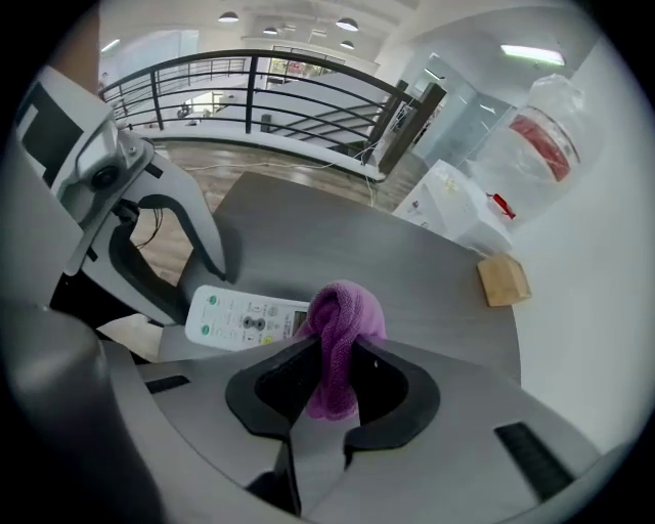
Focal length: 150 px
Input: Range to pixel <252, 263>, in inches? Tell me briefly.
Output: From where the picture was taken, pixel <252, 263> is about 6.2 inches away.
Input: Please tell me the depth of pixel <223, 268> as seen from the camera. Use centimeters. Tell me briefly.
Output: Relative to the camera, pixel <223, 268> sits at a depth of 12.0 centimeters.
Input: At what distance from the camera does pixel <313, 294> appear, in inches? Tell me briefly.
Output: The camera is separated from pixel <313, 294> by 6.5 inches.
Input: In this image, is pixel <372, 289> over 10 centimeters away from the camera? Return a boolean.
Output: true
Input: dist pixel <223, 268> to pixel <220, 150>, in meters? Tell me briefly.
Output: The estimated distance from pixel <220, 150> to pixel <223, 268> is 2.110 meters.
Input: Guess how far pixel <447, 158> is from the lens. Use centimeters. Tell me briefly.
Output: From where the picture was taken, pixel <447, 158> is about 246.9 centimeters away.
